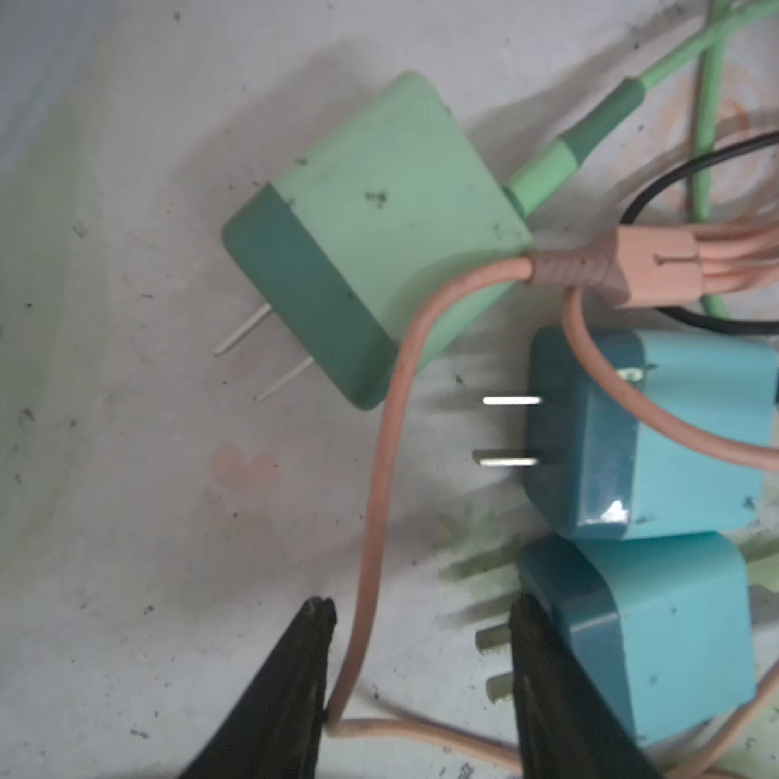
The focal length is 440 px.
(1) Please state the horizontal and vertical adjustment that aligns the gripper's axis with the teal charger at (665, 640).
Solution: 5.4 centimetres to the right; 0.3 centimetres down.
